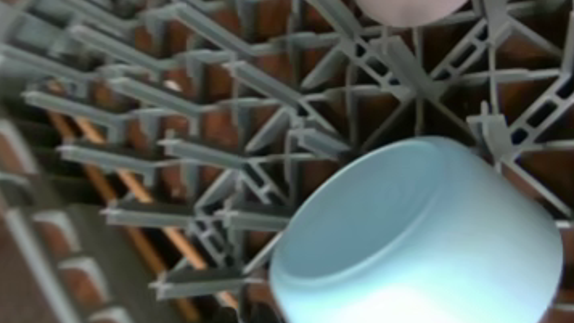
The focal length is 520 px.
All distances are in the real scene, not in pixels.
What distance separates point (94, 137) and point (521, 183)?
0.28 m

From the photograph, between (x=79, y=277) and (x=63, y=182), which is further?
(x=63, y=182)

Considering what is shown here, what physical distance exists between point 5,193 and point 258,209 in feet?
0.52

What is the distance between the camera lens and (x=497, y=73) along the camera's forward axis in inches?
10.66

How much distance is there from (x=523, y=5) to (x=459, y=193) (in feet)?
0.45

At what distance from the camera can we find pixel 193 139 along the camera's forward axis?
288mm

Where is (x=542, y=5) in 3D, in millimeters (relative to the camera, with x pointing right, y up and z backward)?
(126, 78, -272)

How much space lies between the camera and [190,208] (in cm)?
34.1

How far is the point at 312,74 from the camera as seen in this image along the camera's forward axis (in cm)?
31.7

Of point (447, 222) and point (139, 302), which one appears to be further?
point (139, 302)

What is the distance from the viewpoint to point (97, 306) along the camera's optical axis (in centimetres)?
28.7

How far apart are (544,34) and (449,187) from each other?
0.13 m

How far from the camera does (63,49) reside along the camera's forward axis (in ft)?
1.37

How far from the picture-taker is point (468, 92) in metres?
0.28

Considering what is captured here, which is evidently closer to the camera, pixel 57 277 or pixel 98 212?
pixel 57 277

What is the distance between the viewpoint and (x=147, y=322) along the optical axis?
0.30 metres

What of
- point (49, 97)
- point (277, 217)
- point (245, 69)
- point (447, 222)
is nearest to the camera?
point (447, 222)

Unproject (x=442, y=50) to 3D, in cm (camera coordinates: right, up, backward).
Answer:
(8.4, 6.1, -29.4)

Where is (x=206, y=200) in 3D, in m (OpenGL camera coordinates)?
(-0.054, -0.025, -0.341)

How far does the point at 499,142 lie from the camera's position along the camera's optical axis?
25.8 cm

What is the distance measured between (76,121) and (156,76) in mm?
82

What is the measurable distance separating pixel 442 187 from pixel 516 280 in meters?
0.04

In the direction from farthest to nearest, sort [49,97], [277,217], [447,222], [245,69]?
[49,97], [277,217], [245,69], [447,222]
